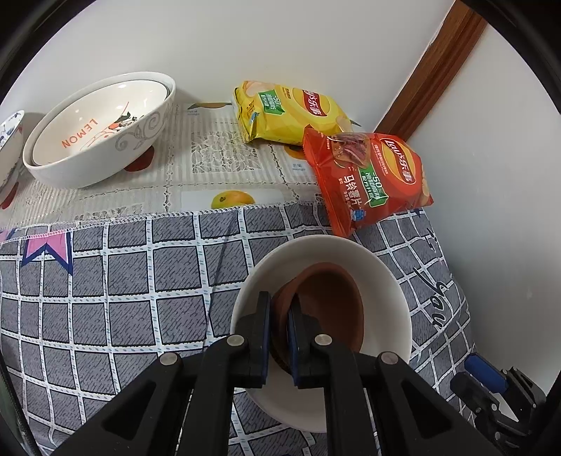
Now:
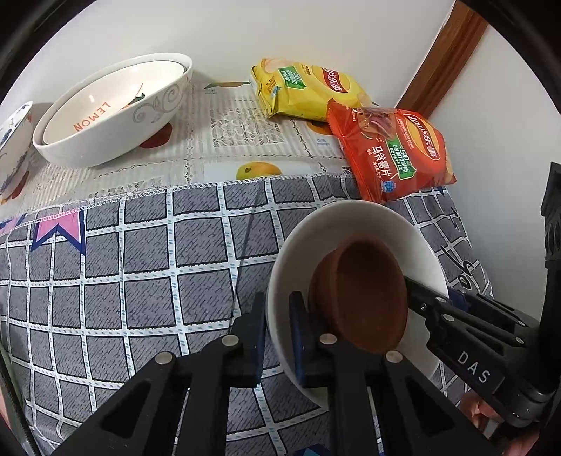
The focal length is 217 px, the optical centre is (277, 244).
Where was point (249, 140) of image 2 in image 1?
[227, 167]
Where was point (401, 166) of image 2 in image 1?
[373, 194]
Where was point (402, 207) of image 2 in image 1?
[375, 231]
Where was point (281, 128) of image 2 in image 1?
[258, 154]
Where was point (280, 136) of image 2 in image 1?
[257, 162]
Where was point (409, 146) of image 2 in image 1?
[383, 172]
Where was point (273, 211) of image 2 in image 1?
[244, 240]
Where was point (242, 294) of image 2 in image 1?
[214, 318]
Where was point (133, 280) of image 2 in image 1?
[116, 302]
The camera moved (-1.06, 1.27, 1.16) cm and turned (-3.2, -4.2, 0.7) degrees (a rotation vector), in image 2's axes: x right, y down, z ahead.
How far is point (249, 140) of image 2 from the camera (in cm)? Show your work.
Match in image 1: (227, 167)
Lens distortion: too large to triangulate
Depth: about 20.6 cm
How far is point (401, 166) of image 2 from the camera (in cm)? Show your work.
Match in image 1: (373, 194)
Lens distortion: too large to triangulate
Depth: about 16.8 cm
